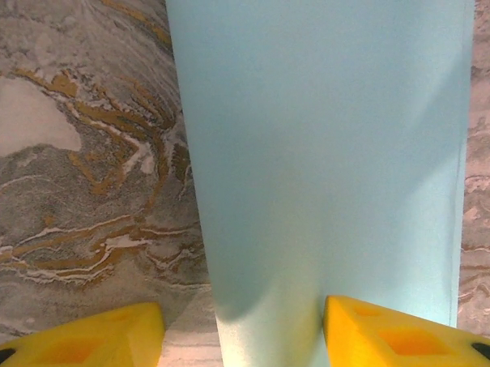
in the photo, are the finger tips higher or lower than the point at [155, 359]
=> higher
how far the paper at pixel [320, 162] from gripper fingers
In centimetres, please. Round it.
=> 5 centimetres
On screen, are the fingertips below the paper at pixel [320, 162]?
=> yes
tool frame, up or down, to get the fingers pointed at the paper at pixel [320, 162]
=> up
